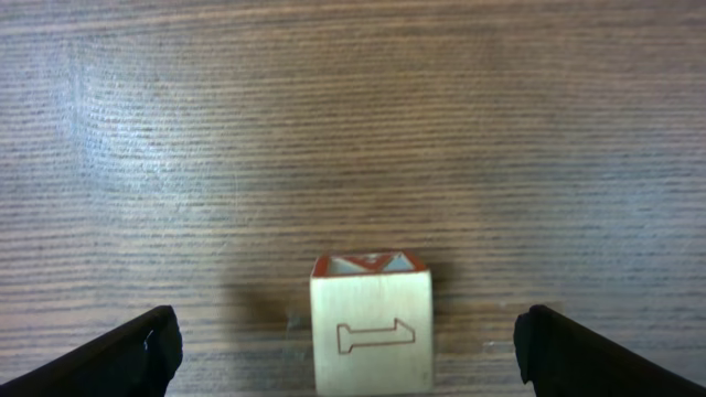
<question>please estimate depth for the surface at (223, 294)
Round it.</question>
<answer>12cm</answer>
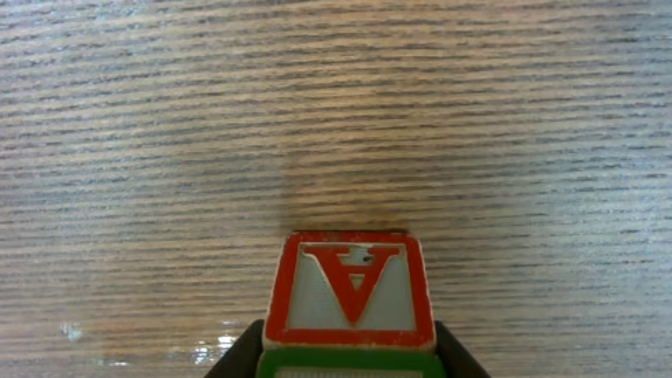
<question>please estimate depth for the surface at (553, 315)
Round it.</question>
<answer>11cm</answer>
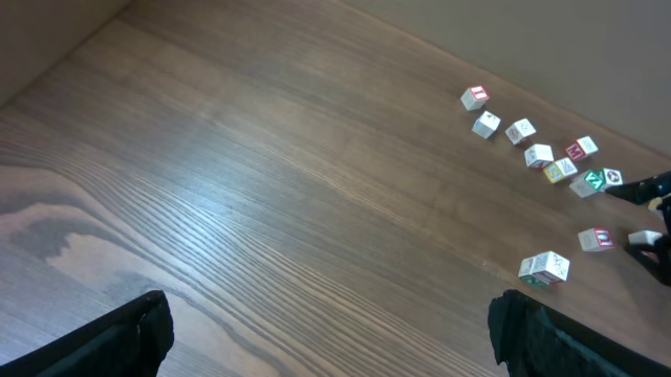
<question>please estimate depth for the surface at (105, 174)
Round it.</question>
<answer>48cm</answer>
